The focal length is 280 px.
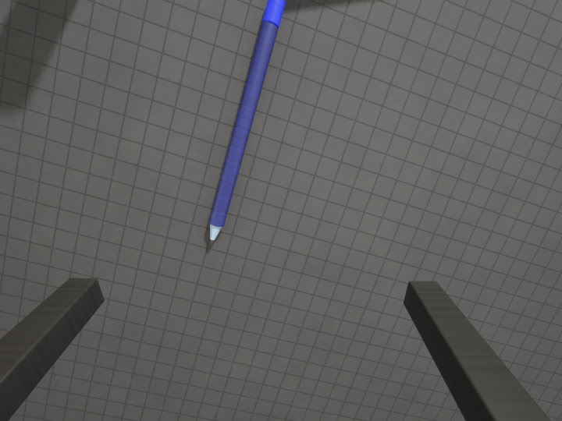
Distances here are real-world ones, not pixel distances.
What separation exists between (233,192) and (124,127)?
75mm

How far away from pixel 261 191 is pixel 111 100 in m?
0.10

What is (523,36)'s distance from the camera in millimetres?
174

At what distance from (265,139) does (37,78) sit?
0.13m

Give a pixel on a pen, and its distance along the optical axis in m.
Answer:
(246,114), 0.163 m

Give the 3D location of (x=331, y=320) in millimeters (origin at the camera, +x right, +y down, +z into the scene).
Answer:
(37, 81, 206)

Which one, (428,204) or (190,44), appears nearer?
(190,44)

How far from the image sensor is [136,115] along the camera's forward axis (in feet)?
0.55

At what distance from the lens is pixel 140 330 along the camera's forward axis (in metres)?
0.20

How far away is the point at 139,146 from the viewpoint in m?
0.17

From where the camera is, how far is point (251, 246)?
19.0cm

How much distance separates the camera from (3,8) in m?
0.15

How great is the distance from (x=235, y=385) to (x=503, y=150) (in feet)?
0.83

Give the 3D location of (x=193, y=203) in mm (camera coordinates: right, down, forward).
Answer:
(-56, -5, 181)

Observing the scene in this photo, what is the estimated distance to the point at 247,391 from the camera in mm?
214

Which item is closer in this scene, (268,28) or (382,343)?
(268,28)

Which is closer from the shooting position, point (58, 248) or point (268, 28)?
point (268, 28)

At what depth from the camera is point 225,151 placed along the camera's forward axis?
176mm
